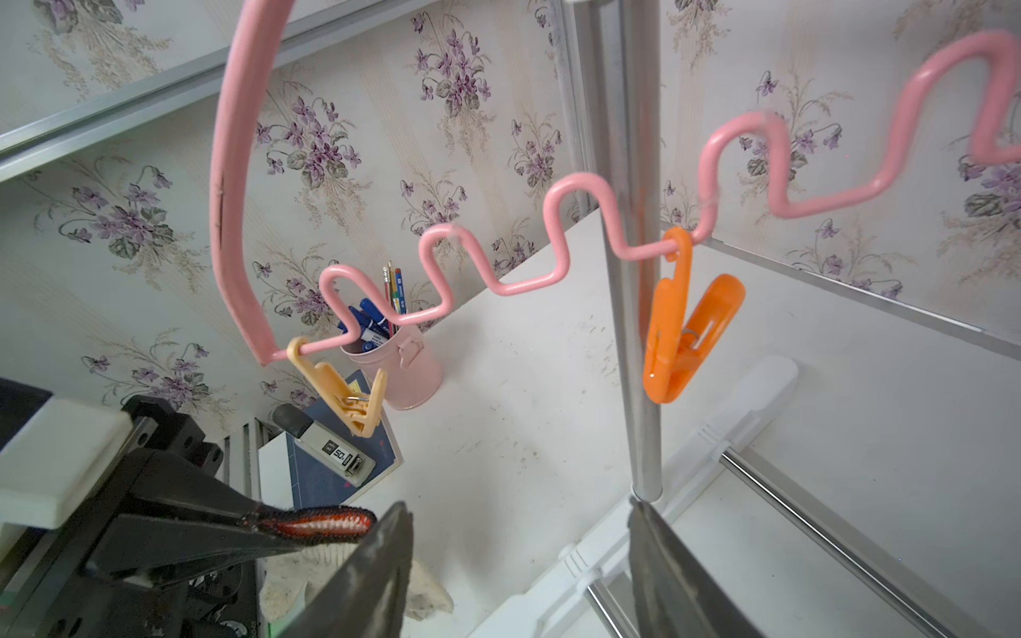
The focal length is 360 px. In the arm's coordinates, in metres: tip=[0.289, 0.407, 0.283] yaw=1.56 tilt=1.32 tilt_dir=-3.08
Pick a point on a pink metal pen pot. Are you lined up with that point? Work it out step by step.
Pink metal pen pot: at (410, 364)
Going straight down, the gripper lands: below the image
Gap right in the image ≈ -0.199 m
Gap up in the image ≈ 0.271 m
Image right, in the arm's axes = (cos(yaw), sin(yaw)) = (cos(1.56), sin(1.56)) = (0.011, 1.000)
Image up, in the arm's axes = (-sin(yaw), cos(yaw)) = (-1.000, 0.011)
Move = gap right · image right + gap up · image up = -0.199 · (0.011, 1.000) + 0.271 · (-1.000, 0.011) = (-0.273, -0.196) m
New position = tip + move = (0.289, 0.407) + (-0.273, -0.196) = (0.016, 0.211) m
Distance to move = √((-0.273)² + (-0.196)²) = 0.336 m
Lined up (within 0.02 m)? 0.336 ≥ 0.02, so no
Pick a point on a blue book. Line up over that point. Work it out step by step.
Blue book: at (327, 476)
Going straight down, the gripper lands: below the image
Gap right in the image ≈ -0.321 m
Gap up in the image ≈ 0.176 m
Image right, in the arm's axes = (cos(yaw), sin(yaw)) = (cos(1.56), sin(1.56)) = (0.011, 1.000)
Image up, in the arm's axes = (-sin(yaw), cos(yaw)) = (-1.000, 0.011)
Move = gap right · image right + gap up · image up = -0.321 · (0.011, 1.000) + 0.176 · (-1.000, 0.011) = (-0.180, -0.319) m
New position = tip + move = (0.289, 0.407) + (-0.180, -0.319) = (0.109, 0.088) m
Distance to move = √((-0.180)² + (-0.319)²) = 0.366 m
Lined up already (within 0.02 m)? 0.366 ≥ 0.02, so no
